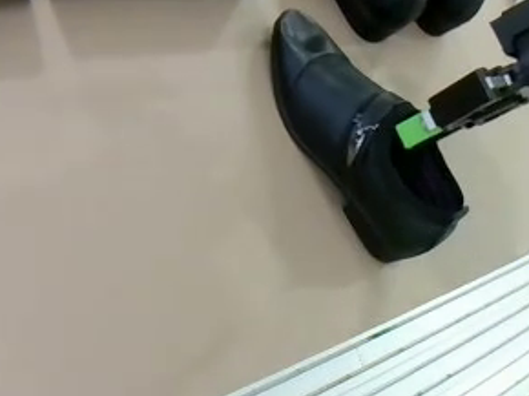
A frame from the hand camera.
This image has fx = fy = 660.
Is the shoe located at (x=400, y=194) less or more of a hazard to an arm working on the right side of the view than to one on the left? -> more
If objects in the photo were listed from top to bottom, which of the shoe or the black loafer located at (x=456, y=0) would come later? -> the shoe
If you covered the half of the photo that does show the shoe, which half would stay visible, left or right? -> left
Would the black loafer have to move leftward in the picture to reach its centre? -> yes
